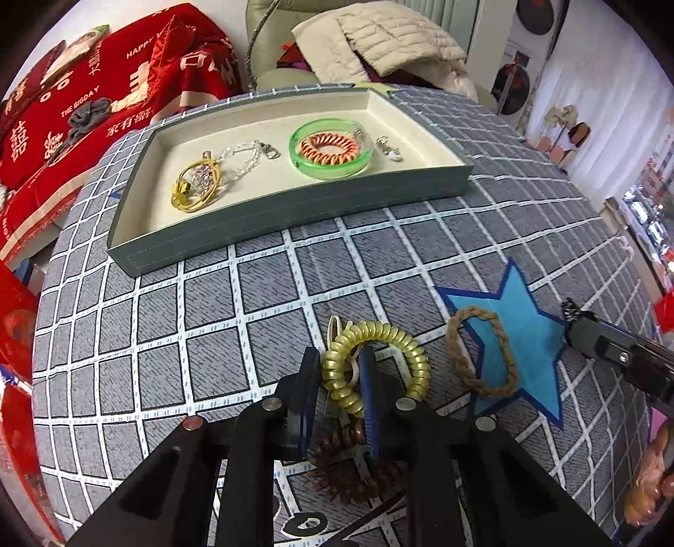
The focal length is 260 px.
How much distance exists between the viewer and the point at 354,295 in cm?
15.3

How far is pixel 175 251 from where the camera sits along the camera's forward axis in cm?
14.9

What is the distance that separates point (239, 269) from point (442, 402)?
14.4 centimetres

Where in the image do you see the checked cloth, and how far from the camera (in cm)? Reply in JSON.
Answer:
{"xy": [211, 337], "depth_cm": 13.4}

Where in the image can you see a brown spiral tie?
(358,467)

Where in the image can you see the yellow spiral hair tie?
[375, 362]

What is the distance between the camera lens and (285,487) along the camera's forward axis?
0.318 feet

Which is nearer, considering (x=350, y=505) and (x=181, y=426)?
(x=181, y=426)

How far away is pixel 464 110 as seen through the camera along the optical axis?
0.370 metres

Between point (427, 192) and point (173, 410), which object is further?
point (427, 192)

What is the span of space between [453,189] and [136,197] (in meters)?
0.282

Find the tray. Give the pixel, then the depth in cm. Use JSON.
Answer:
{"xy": [295, 211], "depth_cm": 16.5}

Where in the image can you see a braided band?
(480, 354)

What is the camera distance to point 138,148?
0.252 metres

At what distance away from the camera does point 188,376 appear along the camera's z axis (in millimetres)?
121

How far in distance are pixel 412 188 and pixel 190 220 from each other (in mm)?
158

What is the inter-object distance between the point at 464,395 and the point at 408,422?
0.076 meters

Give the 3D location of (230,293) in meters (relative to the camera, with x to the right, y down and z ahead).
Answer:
(-0.066, 0.003, 0.149)

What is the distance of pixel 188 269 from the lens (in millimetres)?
155

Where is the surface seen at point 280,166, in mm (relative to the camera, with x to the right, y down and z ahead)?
(-53, -110, 212)

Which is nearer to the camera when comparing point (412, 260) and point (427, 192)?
point (412, 260)

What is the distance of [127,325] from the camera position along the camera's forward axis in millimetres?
130
